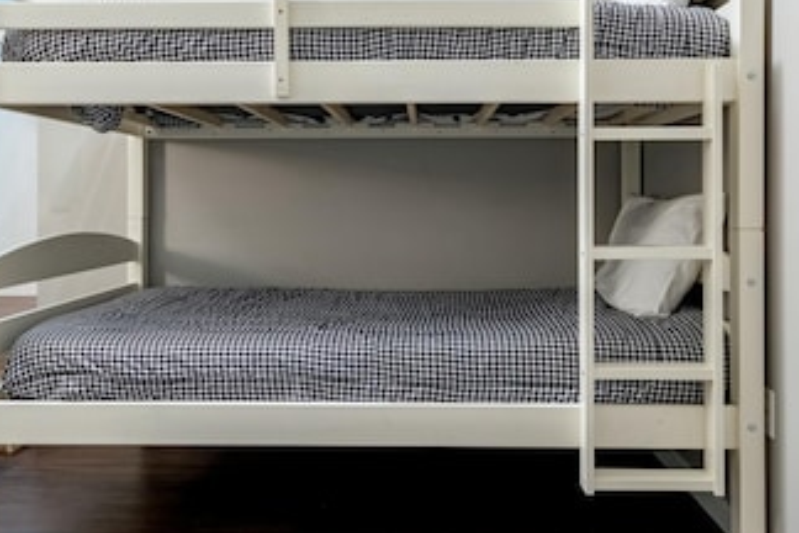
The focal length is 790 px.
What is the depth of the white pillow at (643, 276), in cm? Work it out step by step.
Edge pixels: (647, 197), (647, 318)
Physical size ≈ 30.0 cm
Size in pixels = 318 − 197 = 121 px
Depth = focal length × physical size / size in pixels = 790 × 30.0 / 121 = 195.9 cm
